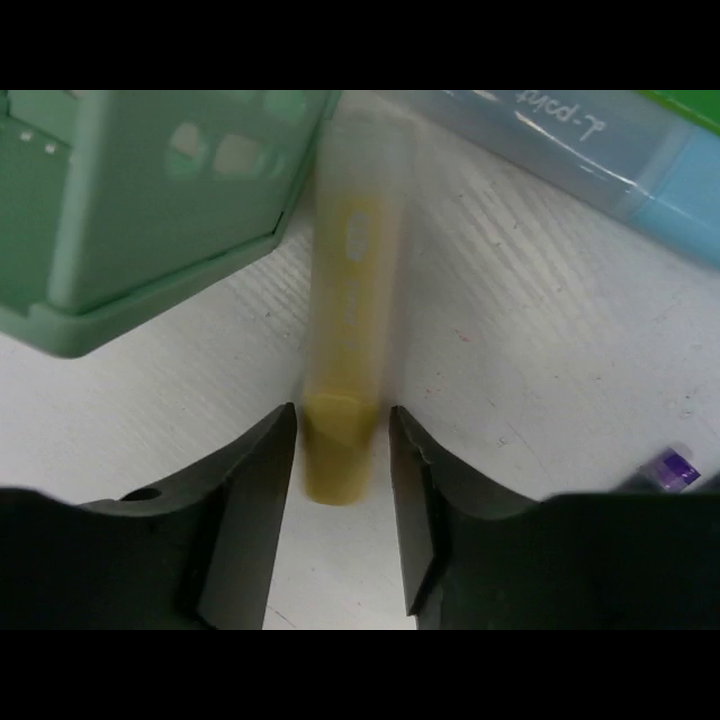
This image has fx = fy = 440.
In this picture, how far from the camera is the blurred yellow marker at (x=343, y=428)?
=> 14.3 cm
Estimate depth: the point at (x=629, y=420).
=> 14.2 cm
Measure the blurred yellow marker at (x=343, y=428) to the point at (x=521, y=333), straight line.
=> 6.3 cm
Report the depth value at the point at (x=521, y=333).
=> 13.4 cm
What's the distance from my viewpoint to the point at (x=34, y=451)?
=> 17.4 cm
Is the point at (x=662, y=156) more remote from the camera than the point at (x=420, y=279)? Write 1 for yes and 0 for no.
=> 0
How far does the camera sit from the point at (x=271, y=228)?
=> 11.5 cm
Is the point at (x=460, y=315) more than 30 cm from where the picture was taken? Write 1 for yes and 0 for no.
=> 0
